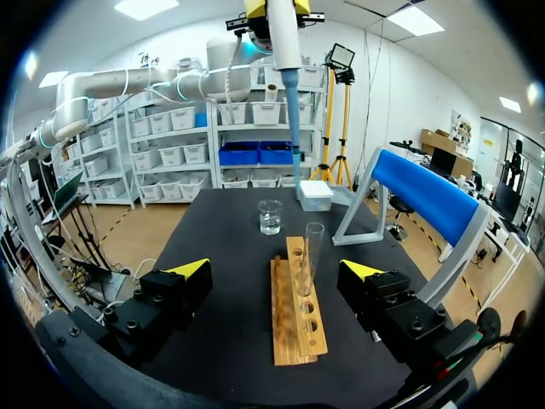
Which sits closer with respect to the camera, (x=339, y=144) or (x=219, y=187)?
(x=219, y=187)

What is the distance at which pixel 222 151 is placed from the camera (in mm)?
1792

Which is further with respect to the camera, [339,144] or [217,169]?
[339,144]

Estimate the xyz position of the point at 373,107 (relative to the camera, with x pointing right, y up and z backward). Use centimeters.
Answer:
(143.9, 136.1, -212.7)

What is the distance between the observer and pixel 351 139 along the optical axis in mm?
2323

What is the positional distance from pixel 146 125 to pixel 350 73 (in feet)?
7.79

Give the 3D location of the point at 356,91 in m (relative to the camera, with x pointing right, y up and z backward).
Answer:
(1.120, 1.511, -2.001)

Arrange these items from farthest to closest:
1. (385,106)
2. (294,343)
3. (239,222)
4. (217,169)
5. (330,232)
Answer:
1. (385,106)
2. (217,169)
3. (239,222)
4. (330,232)
5. (294,343)

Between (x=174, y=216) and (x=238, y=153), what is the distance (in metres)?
1.07

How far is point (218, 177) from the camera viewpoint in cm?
193.8

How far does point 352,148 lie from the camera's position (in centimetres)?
238.6

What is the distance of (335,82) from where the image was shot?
185.7 cm

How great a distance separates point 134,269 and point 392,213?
9.709 ft

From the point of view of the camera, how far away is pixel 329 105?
1.54 meters

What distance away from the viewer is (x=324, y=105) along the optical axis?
1600 mm

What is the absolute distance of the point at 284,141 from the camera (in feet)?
7.47

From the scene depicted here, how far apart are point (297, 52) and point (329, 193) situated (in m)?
0.52

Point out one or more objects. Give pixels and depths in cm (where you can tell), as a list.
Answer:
- pipette [284, 50]: 11.6 cm
- beaker [270, 217]
- tube [309, 255]: 20.1 cm
